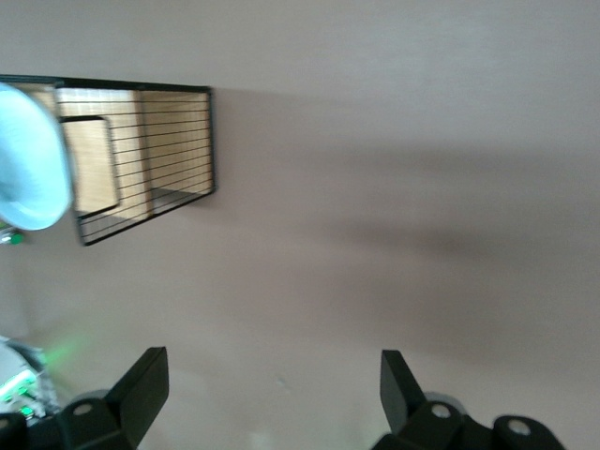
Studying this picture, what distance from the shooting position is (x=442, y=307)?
52.0 cm

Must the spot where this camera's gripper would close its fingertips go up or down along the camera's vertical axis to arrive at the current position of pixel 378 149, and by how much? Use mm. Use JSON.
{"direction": "up", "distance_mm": 161}

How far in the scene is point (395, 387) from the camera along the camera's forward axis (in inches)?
4.91

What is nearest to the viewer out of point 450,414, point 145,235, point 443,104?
point 450,414

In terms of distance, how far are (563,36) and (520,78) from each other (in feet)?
0.170

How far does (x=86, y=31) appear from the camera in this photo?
56.7cm

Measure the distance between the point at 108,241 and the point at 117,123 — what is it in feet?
1.210

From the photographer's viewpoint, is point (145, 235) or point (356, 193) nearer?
point (356, 193)

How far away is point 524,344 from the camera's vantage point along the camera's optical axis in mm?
498

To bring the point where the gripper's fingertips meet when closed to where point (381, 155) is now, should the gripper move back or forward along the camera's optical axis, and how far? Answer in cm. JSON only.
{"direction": "forward", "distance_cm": 31.4}

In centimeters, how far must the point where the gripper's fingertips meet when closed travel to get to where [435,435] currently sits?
8.3

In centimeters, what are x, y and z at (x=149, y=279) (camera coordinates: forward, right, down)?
(69.8, -29.5, 10.3)

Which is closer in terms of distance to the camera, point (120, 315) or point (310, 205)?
point (310, 205)

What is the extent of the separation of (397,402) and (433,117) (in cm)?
39.6

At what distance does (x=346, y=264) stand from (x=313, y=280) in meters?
0.063

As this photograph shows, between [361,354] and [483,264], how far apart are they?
0.242 meters

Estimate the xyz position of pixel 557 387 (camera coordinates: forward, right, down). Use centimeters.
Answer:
(50.2, 35.6, 22.5)

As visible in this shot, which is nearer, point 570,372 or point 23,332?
point 570,372

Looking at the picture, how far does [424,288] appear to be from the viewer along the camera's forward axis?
20.42 inches

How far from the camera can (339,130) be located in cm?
48.6

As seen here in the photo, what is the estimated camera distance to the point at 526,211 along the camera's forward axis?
44.3cm

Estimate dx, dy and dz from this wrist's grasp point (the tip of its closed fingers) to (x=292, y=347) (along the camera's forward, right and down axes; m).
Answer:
(0.471, -0.006, 0.152)

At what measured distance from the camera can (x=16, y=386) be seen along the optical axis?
0.946 m

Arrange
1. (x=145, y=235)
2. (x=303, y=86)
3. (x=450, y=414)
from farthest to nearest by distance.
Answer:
(x=145, y=235), (x=303, y=86), (x=450, y=414)

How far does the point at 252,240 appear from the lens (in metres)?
0.590

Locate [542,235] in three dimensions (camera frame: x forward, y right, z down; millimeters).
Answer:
(446, 297, 12)

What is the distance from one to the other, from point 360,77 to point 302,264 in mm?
285
